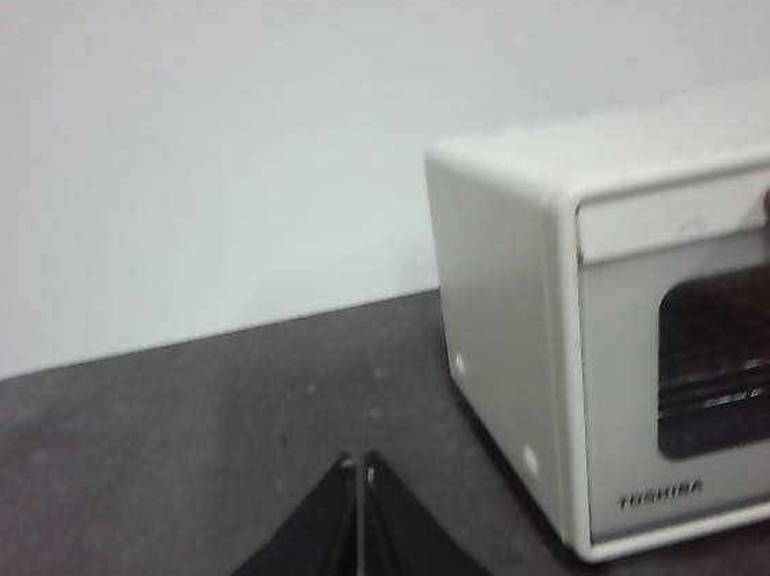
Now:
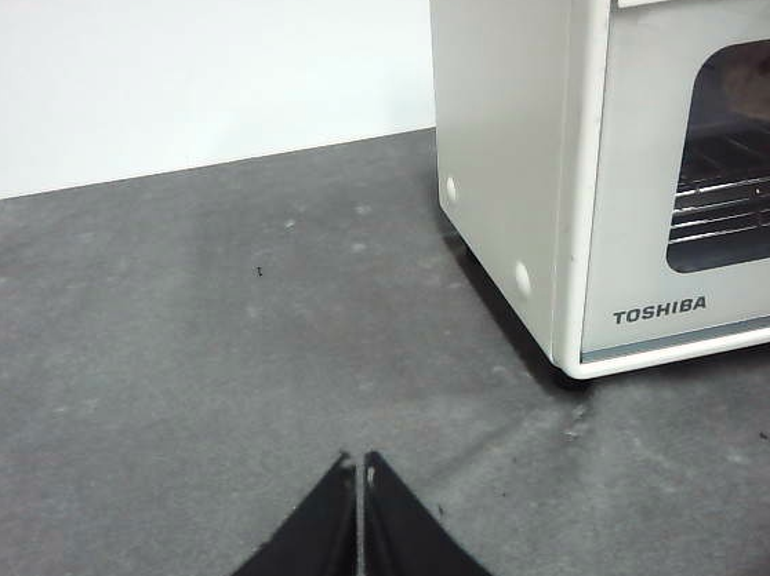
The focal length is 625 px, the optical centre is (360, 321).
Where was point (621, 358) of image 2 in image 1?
[631, 540]
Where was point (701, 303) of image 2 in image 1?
[698, 487]
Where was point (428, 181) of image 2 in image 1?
[437, 343]
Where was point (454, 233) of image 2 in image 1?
[465, 401]
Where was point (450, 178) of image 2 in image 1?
[458, 355]
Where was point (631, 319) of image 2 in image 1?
[634, 504]
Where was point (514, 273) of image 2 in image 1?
[522, 454]
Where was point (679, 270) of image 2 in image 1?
[672, 460]
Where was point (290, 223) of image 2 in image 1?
[312, 389]
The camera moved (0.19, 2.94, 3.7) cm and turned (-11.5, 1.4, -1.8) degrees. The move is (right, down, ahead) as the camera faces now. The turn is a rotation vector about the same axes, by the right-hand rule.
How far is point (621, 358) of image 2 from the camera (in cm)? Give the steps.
Match in image 1: (631, 540)
Lens distortion: small
Corrected for the turn = (631, 540) rotated by (11.5, -1.4, 1.8) degrees = (596, 413)
Shift in y = 413 - 358 = 55 px
Pixels from centre = 413 - 321 = 92 px
Depth = (focal length × move down - pixels from centre × move ahead) / shift = (625 × 2.94 - 92 × 3.7) / 55 = (1837.5 - 340.4) / 55 = 1497.1 / 55 = 27.2 cm
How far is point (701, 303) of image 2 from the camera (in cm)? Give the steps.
Match in image 1: (698, 487)
Lens distortion: small
Corrected for the turn = (698, 487) rotated by (11.5, -1.4, 1.8) degrees = (665, 366)
Shift in y = 366 - 303 = 63 px
Pixels from centre = 366 - 321 = 45 px
Depth = (focal length × move down - pixels from centre × move ahead) / shift = (625 × 2.94 - 45 × 3.7) / 63 = (1837.5 - 166.5) / 63 = 1671 / 63 = 26.5 cm
